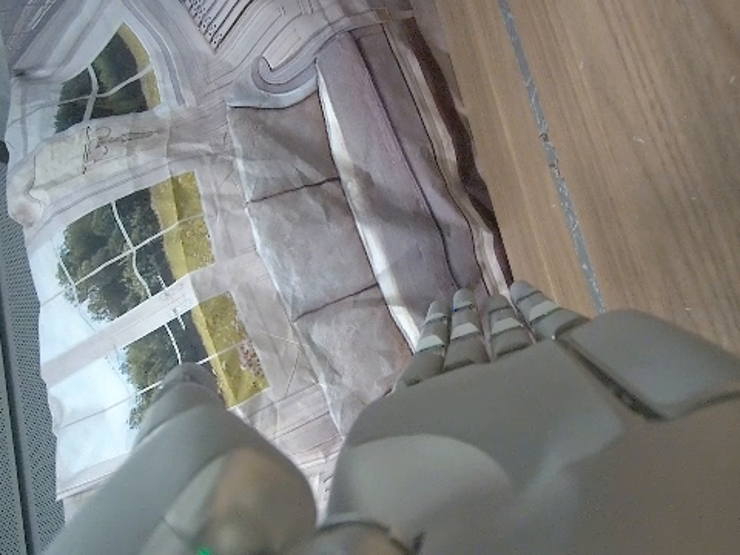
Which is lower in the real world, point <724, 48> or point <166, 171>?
point <724, 48>
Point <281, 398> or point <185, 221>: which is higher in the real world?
point <185, 221>
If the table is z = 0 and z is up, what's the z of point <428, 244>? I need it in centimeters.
11.6
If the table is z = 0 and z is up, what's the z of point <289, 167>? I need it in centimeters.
30.0
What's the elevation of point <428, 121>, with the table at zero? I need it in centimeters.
6.6
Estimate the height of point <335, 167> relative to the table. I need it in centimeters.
23.1
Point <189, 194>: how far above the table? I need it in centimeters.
44.8
